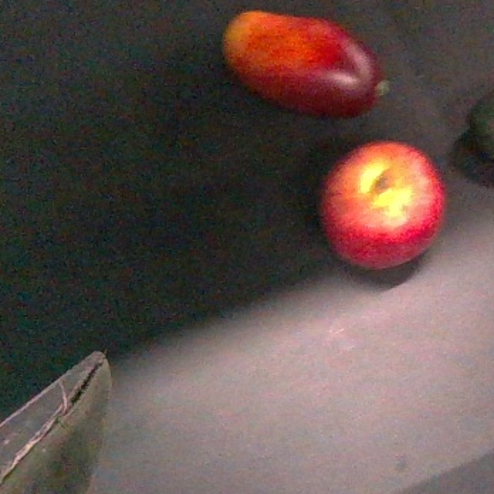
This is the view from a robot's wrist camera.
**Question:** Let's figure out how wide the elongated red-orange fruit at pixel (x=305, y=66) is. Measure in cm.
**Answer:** 6.8 cm

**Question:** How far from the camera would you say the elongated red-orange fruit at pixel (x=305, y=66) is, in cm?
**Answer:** 39.7 cm

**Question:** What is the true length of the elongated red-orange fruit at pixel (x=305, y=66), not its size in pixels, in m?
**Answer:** 0.118 m

